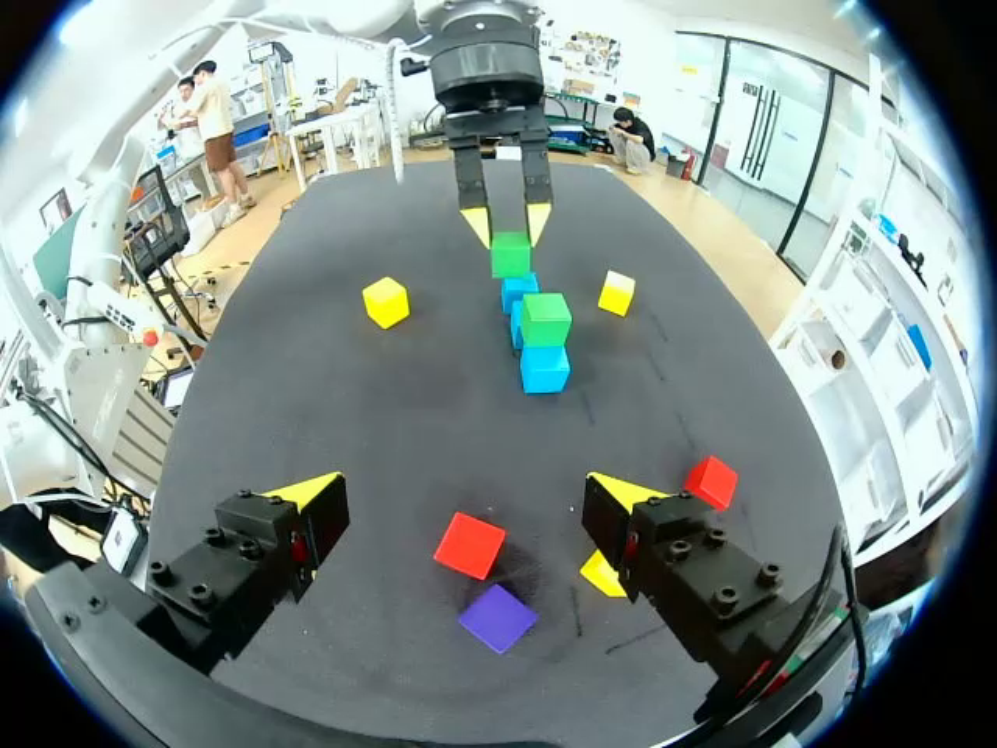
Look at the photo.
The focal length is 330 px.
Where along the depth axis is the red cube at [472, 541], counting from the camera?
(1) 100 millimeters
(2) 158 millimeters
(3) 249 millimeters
(2)

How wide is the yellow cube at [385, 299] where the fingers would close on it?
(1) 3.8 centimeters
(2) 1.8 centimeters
(1)

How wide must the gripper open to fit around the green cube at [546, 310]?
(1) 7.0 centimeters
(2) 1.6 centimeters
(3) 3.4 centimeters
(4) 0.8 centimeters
(3)

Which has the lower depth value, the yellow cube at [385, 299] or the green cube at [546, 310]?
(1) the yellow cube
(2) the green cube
(2)

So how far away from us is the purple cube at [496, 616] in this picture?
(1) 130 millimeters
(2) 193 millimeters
(1)

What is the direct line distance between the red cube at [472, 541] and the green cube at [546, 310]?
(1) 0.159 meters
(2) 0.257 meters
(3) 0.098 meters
(1)

